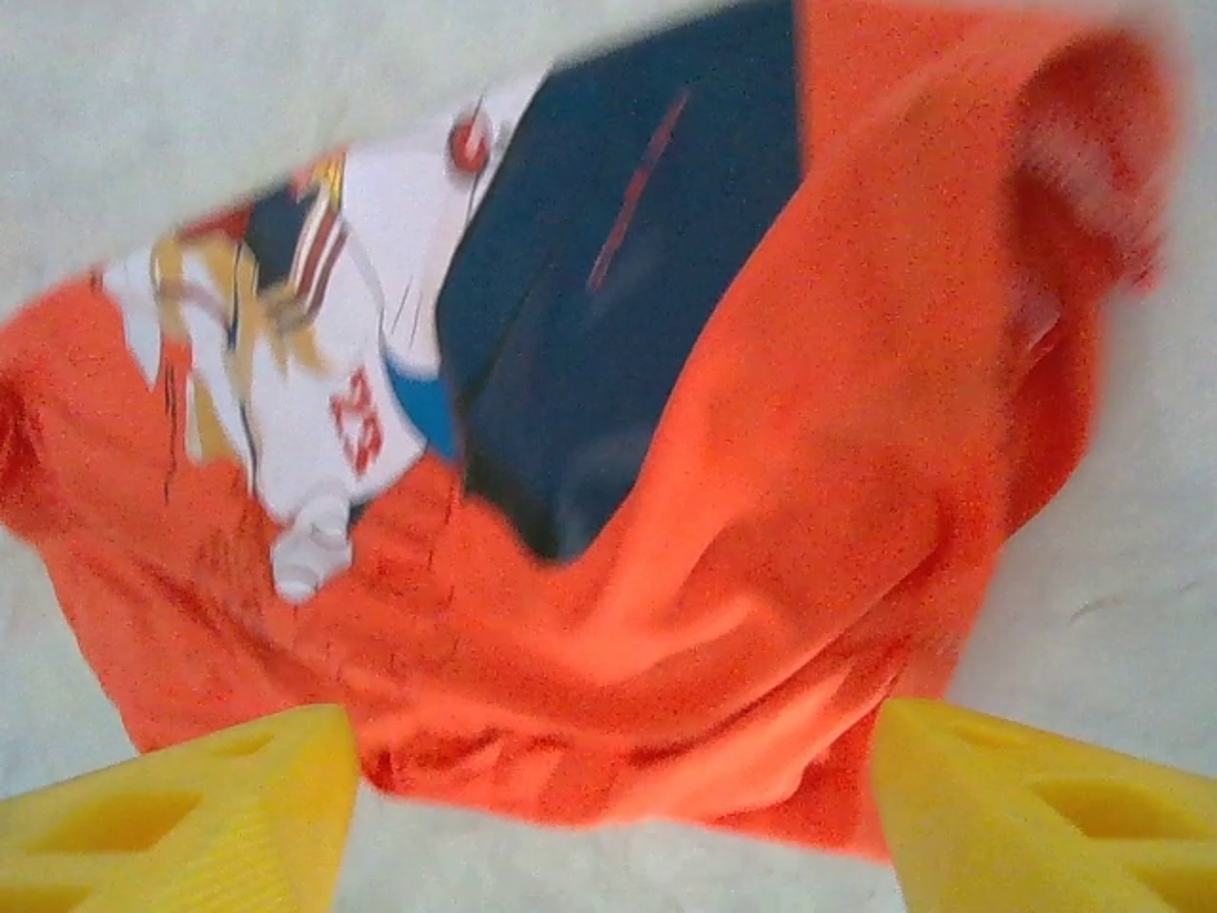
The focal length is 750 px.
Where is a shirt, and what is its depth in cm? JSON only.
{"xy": [837, 478], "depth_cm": 17.2}
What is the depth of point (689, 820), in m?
0.246
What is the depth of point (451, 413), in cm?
25.4
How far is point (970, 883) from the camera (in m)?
0.070
